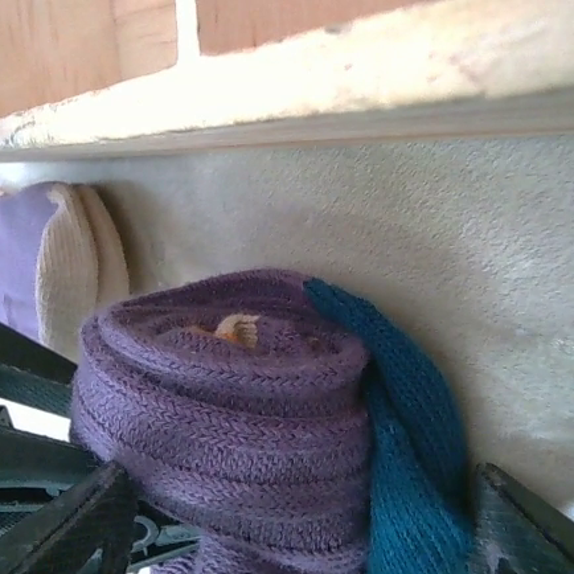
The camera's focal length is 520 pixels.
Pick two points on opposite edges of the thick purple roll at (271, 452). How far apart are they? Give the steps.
Actual size ~ 4.9 cm
Opposite edges: (94, 452), (369, 452)
Size in the image = 369 - 94 = 275 px
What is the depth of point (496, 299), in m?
0.085
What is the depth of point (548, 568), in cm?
6.6
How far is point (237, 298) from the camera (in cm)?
10.9
